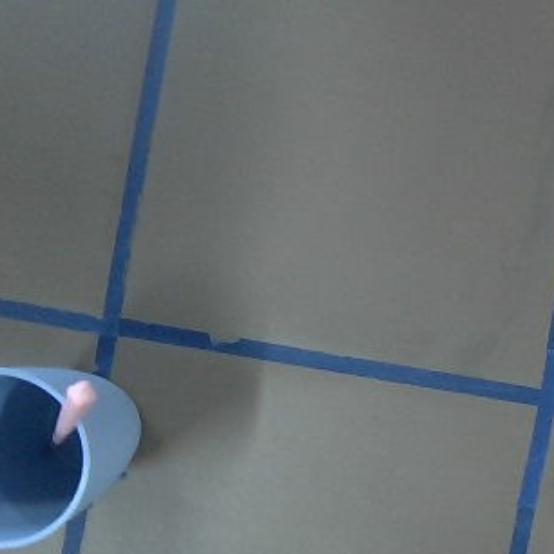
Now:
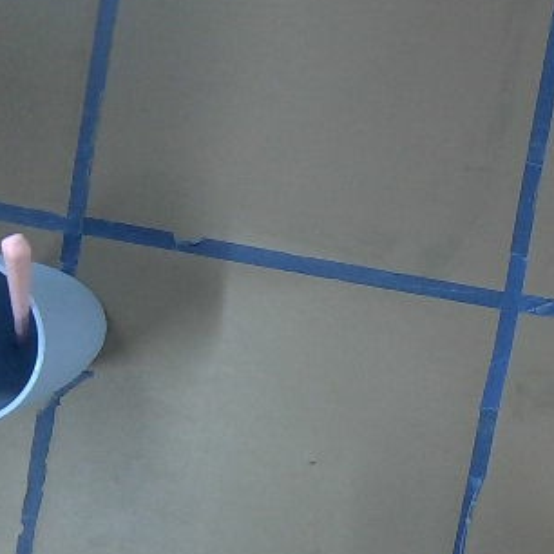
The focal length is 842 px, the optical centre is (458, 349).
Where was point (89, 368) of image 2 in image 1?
[123, 470]
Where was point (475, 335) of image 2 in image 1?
[512, 433]
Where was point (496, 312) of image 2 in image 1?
[534, 409]
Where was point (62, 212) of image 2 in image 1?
[98, 314]
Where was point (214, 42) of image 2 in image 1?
[251, 145]
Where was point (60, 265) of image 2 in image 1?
[94, 368]
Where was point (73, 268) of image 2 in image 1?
[107, 370]
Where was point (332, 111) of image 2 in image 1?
[368, 212]
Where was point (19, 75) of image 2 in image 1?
[55, 177]
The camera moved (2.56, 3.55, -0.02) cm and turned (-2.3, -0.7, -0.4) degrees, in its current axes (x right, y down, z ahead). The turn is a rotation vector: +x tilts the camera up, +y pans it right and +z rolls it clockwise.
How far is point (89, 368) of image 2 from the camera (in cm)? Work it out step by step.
Same point in image 1: (123, 470)
Lens distortion: small
With the camera's turn undone = (123, 470) rotated by (2.3, 0.7, 0.4) degrees = (136, 433)
Shift in y = 433 - 368 = 65 px
Pixels from centre = 433 - 349 = 84 px
Depth = (focal length * move down - pixels from centre * move ahead) / shift = (842 * 3.55 - 84 * (-0.02)) / 65 = (2989.1 - (-1.68)) / 65 = 2990.78 / 65 = 46.0 cm
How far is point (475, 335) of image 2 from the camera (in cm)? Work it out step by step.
Same point in image 1: (512, 433)
Lens distortion: small
With the camera's turn undone = (512, 433) rotated by (2.3, 0.7, 0.4) degrees = (522, 399)
Shift in y = 399 - 335 = 64 px
Pixels from centre = 399 - 349 = 50 px
Depth = (focal length * move down - pixels from centre * move ahead) / shift = (842 * 3.55 - 50 * (-0.02)) / 64 = (2989.1 - (-1)) / 64 = 2990.1 / 64 = 46.7 cm
